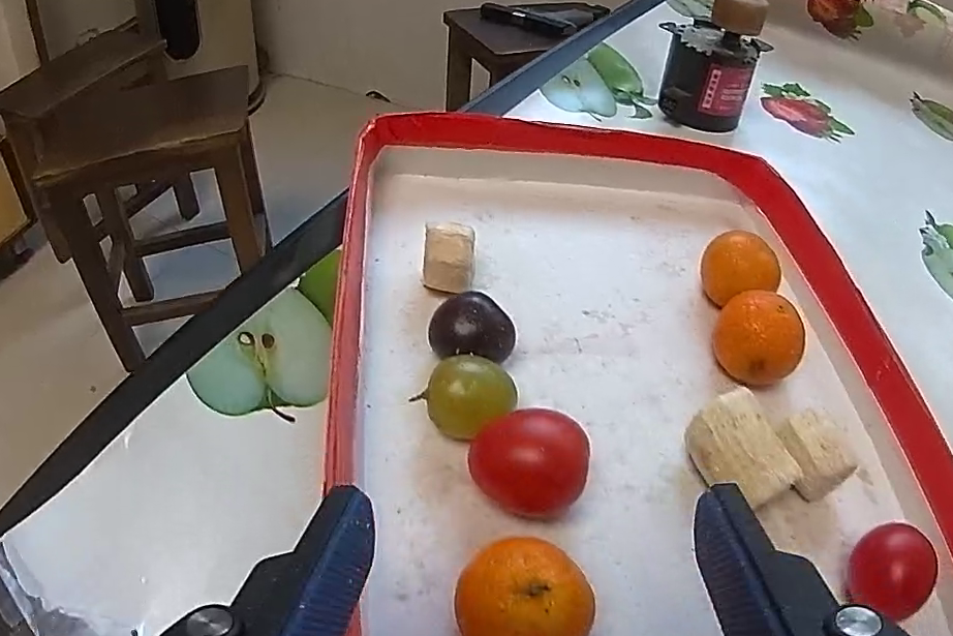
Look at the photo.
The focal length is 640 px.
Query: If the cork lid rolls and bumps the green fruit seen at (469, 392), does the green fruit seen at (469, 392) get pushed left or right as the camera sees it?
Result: Left
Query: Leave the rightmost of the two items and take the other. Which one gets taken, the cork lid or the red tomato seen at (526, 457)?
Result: The red tomato
